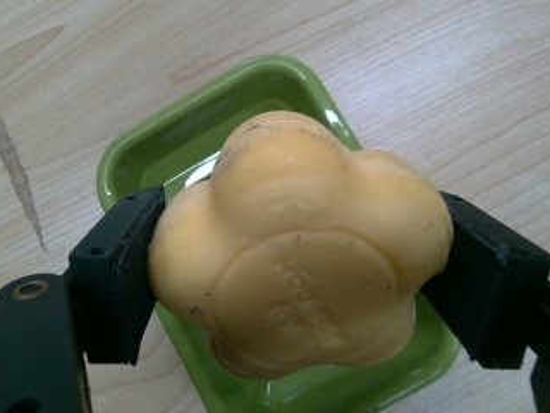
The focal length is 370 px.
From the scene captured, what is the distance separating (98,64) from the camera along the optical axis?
0.176 m

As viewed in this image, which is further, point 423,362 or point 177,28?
point 177,28

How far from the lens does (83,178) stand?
172mm

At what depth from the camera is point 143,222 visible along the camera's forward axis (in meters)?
0.076

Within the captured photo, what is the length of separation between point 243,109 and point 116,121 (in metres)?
0.066

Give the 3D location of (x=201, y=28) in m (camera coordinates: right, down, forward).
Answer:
(-0.035, -0.086, 0.177)

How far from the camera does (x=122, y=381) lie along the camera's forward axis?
0.164m

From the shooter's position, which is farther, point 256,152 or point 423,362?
point 423,362

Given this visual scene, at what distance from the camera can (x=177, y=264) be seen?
6.5cm

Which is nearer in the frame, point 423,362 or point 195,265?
point 195,265

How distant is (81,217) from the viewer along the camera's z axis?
6.71 inches

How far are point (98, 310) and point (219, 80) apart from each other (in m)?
0.097

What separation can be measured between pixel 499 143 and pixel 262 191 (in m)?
0.150

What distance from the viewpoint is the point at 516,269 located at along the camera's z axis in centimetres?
6.7

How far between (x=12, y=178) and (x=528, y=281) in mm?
204

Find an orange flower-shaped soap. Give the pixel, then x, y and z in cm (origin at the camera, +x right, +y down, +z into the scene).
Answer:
[298,250], at (0.4, 0.7, 6.0)

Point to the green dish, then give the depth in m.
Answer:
(143,155), 0.144 m

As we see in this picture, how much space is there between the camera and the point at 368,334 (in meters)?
0.065

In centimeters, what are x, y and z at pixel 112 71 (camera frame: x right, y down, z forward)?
(-7.9, -6.6, 17.6)
